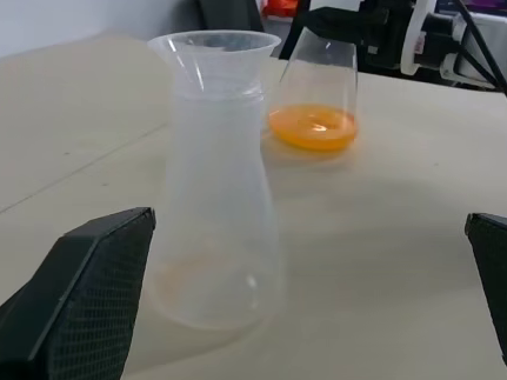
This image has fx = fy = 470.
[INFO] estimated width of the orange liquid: 1.6 inches
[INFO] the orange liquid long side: 3.3 inches
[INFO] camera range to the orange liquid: 16.6 inches
